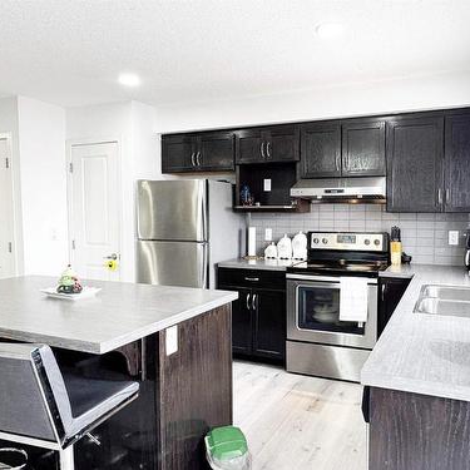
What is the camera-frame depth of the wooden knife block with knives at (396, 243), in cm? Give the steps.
Edges: (396, 225), (395, 266)
Physical size across the view ≈ 34.4 cm
Size in the image = √((396 − 395)² + (266 − 225)²) = 41 px
Focal length ≈ 410 px
Depth = focal length × physical size / size in the image = 410 × 34.4 / 41 = 344.0 cm
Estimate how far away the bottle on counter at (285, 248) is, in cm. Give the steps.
Edges: (285, 233), (288, 259)
Physical size across the view ≈ 25.2 cm
Size in the image = √((288 − 285)² + (259 − 233)²) = 26 px
Depth = focal length × physical size / size in the image = 410 × 25.2 / 26 = 397.4 cm
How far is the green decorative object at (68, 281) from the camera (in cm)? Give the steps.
Edges: (69, 264), (69, 294)
Physical size across the view ≈ 15.7 cm
Size in the image = 294 − 264 = 30 px
Depth = focal length × physical size / size in the image = 410 × 15.7 / 30 = 214.6 cm
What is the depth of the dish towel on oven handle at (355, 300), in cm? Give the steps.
Edges: (353, 277), (353, 321)
Physical size across the view ≈ 33.7 cm
Size in the image = 321 − 277 = 44 px
Depth = focal length × physical size / size in the image = 410 × 33.7 / 44 = 314.0 cm
